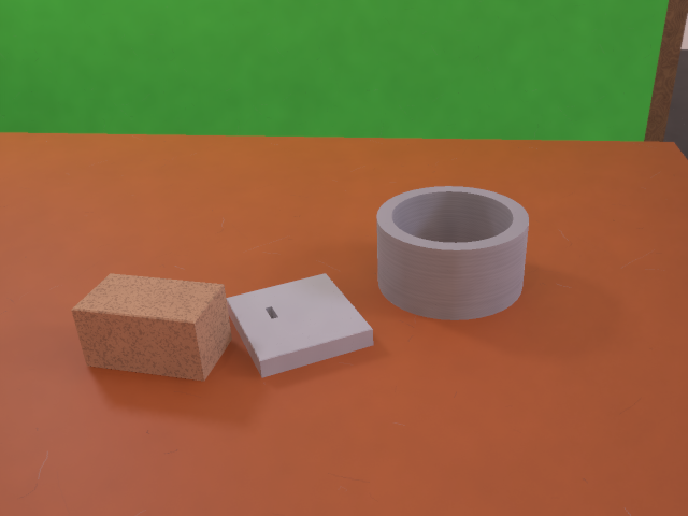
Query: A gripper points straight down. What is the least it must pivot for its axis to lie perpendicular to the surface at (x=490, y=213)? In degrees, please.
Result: Around 90°
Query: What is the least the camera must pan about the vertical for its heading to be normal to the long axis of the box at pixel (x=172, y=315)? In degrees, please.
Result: Around 14°
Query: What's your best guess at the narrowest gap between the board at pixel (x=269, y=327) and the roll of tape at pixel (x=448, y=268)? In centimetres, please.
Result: Around 2.9 cm
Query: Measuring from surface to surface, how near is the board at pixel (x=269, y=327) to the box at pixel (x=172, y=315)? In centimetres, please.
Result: Around 0.5 cm
